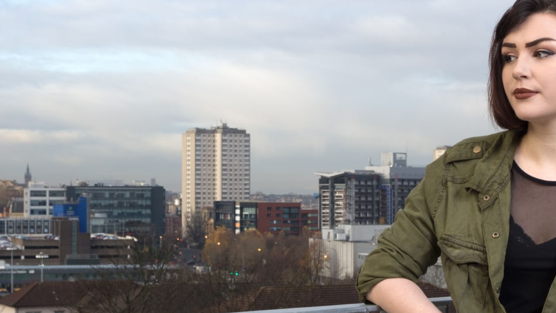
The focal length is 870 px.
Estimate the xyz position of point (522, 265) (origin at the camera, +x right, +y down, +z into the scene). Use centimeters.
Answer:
(52, 23, 183)

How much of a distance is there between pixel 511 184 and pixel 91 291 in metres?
22.6

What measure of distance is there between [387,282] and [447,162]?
1.03 ft

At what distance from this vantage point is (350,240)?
73.0 m

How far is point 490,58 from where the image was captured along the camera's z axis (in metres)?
2.03

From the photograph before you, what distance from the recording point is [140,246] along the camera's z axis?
991 inches

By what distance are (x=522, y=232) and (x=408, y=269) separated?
29cm

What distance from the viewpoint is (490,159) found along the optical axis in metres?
1.98

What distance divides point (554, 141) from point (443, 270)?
38 centimetres

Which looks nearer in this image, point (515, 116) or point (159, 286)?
point (515, 116)

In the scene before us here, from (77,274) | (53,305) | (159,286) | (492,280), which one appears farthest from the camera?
(77,274)

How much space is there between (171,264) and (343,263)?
42729mm

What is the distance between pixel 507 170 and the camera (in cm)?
193

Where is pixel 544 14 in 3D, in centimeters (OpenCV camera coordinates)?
(58, -31, 189)

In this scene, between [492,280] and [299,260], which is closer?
[492,280]

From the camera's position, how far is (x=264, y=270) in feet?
174

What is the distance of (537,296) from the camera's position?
1.81 metres

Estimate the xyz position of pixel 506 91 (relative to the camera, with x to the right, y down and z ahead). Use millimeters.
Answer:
(520, -147, 1976)

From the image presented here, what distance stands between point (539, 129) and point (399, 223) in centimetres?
38

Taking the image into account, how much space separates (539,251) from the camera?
182 cm

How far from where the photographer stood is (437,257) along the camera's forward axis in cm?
205

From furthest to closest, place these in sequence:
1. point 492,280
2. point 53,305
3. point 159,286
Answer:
point 53,305, point 159,286, point 492,280
